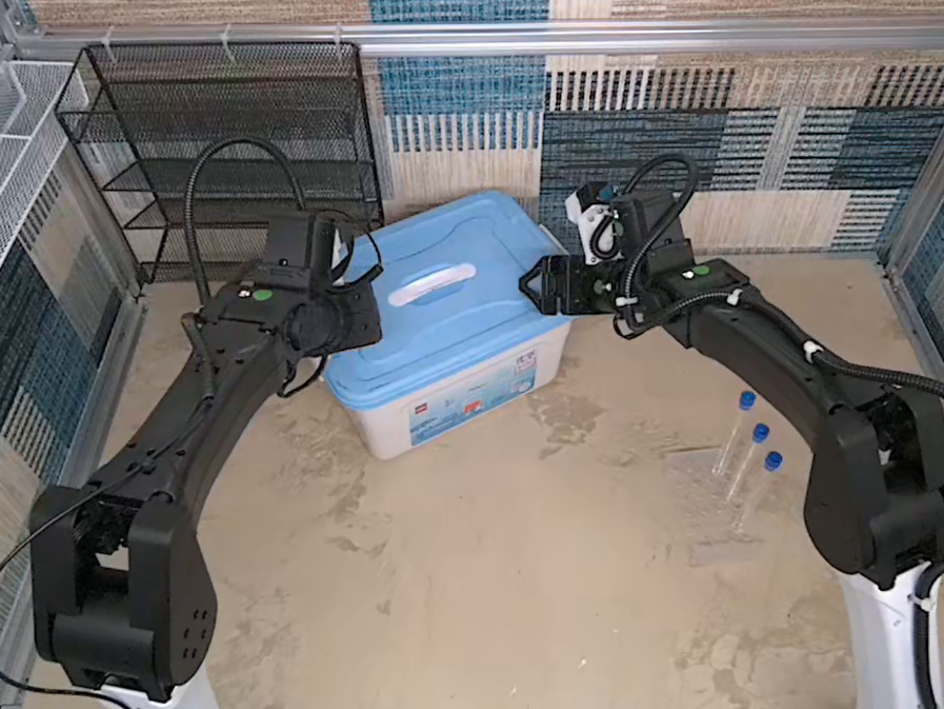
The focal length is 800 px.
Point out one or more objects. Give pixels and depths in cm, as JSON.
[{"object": "clear plastic tube rack", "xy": [721, 508], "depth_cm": 92.7}, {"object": "black wire shelf rack", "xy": [204, 146], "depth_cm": 72.6}]
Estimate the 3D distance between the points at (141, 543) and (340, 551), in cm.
48.7
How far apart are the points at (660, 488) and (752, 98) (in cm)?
54.1
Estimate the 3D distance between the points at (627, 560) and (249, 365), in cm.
54.8
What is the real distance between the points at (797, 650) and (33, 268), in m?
1.013
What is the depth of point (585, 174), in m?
1.173
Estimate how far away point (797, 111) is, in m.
1.096
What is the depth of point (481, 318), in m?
0.941
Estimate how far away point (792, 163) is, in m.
1.168
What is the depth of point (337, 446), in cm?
103.3
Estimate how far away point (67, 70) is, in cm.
91.3
